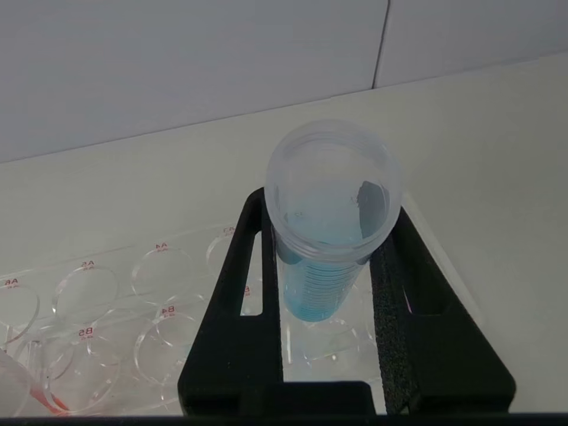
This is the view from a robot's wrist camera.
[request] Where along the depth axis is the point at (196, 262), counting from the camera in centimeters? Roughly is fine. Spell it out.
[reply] Twenty-eight centimetres
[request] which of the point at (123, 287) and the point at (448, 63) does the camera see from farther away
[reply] The point at (448, 63)
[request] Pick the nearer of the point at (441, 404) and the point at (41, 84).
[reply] The point at (441, 404)
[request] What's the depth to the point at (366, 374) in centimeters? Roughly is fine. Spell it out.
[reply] Twenty-three centimetres
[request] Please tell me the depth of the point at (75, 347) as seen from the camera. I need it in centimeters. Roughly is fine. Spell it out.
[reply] Twenty-four centimetres
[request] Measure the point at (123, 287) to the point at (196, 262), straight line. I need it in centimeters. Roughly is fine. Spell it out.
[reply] Five centimetres
